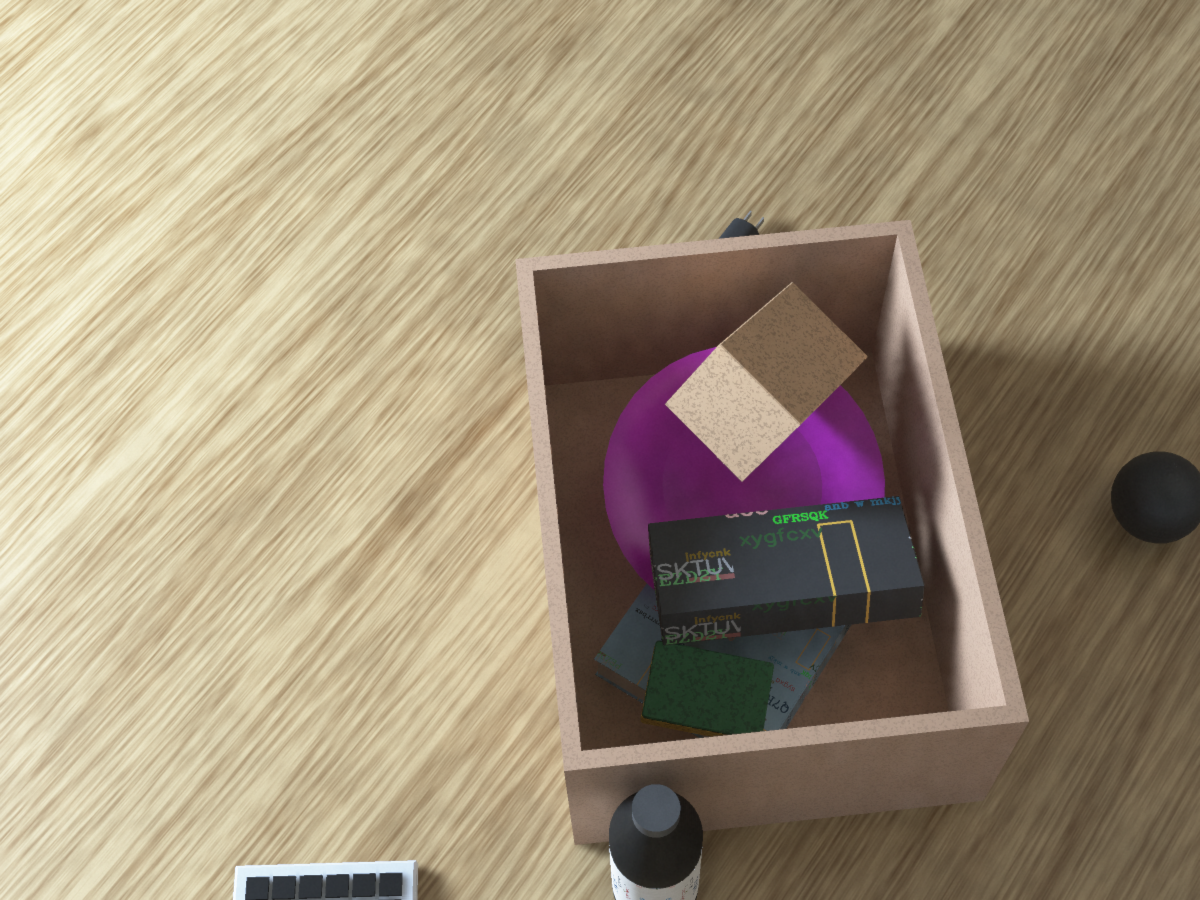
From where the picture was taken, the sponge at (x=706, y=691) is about 1.20 metres away.
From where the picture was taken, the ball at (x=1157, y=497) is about 1.27 metres away.
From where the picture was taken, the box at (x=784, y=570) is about 1.20 metres away.
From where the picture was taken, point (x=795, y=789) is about 1.16 metres away.
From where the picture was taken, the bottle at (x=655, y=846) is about 1.06 metres away.
